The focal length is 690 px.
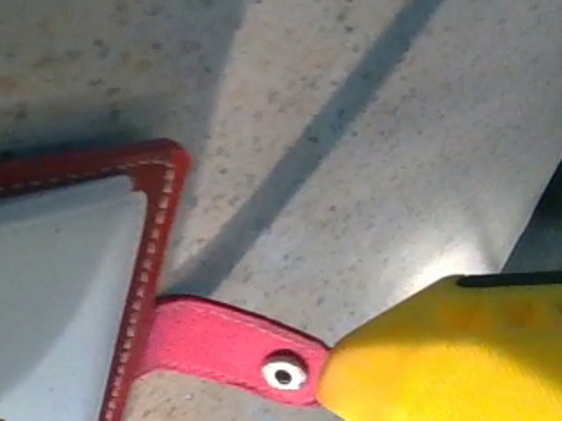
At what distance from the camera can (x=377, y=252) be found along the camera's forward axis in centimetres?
26.0

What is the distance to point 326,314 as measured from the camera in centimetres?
24.7

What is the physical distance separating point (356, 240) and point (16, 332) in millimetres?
155

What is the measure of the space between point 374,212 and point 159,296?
10.7 cm

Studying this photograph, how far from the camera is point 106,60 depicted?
0.316 ft

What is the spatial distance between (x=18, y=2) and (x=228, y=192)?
0.072 meters

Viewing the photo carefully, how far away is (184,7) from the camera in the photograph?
0.344ft

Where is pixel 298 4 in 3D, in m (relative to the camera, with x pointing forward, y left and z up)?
(0.132, -0.003, 0.039)

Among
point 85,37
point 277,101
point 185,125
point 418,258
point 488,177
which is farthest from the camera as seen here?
point 488,177

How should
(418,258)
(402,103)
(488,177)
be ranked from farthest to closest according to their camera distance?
(488,177)
(418,258)
(402,103)

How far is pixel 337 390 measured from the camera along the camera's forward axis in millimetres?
144

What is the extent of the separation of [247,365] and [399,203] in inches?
4.78

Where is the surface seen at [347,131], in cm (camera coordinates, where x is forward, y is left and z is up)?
(18.1, -1.7, 2.0)

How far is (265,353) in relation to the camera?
145 millimetres

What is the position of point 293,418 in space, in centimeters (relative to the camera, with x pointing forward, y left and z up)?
(28.1, -0.4, -8.4)

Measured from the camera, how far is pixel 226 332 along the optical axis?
143 millimetres

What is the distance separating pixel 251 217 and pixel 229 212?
0.037 feet

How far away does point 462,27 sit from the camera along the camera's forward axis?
0.215m

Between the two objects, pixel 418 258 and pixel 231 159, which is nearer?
pixel 231 159

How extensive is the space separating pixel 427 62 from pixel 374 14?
0.157 feet

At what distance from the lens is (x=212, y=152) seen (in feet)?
0.434

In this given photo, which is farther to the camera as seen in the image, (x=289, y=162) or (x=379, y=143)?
(x=379, y=143)

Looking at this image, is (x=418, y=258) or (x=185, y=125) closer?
(x=185, y=125)
